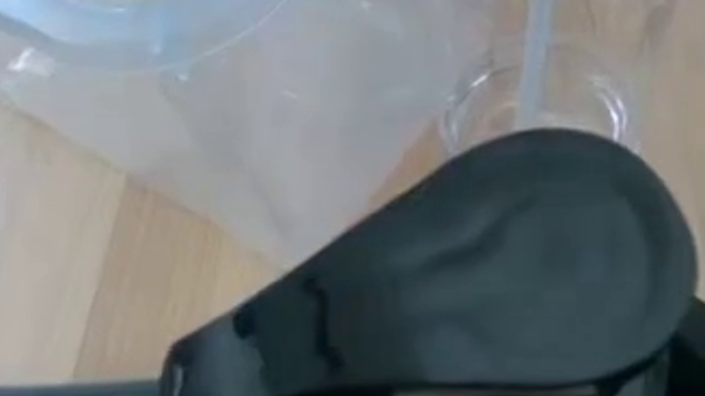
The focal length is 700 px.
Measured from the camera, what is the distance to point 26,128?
1.110ft

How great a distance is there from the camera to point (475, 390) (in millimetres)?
62

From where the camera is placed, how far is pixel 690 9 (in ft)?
1.028

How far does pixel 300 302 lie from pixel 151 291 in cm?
22.5

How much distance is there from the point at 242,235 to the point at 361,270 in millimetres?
215

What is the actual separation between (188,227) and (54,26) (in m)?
0.123

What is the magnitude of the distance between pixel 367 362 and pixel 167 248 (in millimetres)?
237

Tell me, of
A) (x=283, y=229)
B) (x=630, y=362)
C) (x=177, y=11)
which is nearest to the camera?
(x=630, y=362)

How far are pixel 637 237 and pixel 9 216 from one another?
29.9cm

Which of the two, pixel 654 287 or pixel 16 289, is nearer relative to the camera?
pixel 654 287

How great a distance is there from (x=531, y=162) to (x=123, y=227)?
0.252 metres

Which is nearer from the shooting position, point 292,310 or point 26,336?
point 292,310

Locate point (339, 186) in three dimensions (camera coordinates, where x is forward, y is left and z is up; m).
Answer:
(0.266, 0.004, 0.005)

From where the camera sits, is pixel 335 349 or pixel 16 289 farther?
pixel 16 289

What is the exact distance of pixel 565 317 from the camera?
0.208 feet

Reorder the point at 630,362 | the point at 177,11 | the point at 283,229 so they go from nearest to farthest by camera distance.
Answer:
the point at 630,362 < the point at 177,11 < the point at 283,229

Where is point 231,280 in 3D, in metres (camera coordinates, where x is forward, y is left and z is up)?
(0.276, 0.045, -0.032)

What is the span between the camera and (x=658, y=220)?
0.067 metres

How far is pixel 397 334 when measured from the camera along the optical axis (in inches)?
2.58

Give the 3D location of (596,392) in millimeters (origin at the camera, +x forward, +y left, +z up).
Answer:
(62, -22, -18)

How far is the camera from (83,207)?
1.010 ft

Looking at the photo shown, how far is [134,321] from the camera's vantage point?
0.275 metres

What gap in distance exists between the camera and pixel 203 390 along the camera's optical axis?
0.064m
